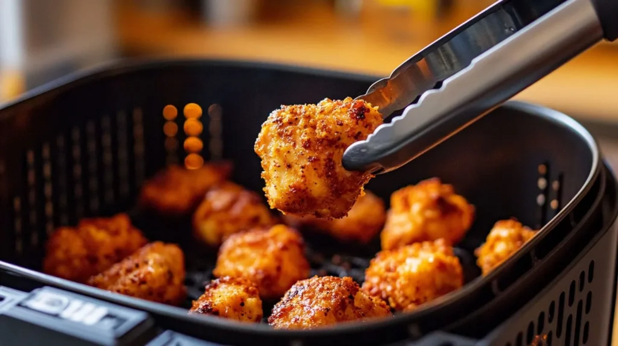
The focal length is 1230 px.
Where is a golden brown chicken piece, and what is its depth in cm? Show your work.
Location: (314, 157)
Edges: (284, 212), (347, 97)
Apparent span = sqrt((347 - 284)^2 + (212 - 97)^2) = 131 px
Actual span ≈ 4.5 cm
Distance from the camera = focal length * actual span / apparent span = 1230 * 4.5 / 131 = 42.3 cm
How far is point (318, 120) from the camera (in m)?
0.427
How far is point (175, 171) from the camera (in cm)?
57.1
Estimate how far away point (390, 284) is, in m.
0.471
